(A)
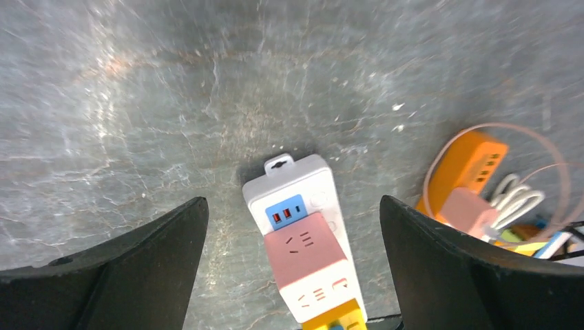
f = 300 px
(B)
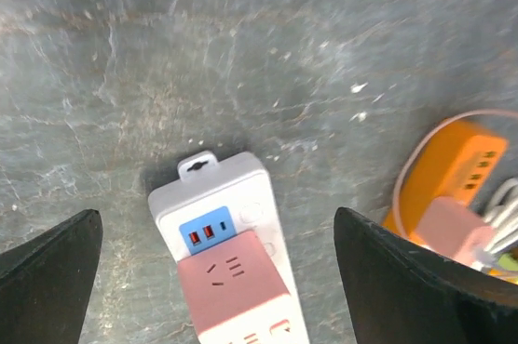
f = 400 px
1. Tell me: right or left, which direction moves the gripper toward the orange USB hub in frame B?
Right
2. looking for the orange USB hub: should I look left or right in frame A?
Right
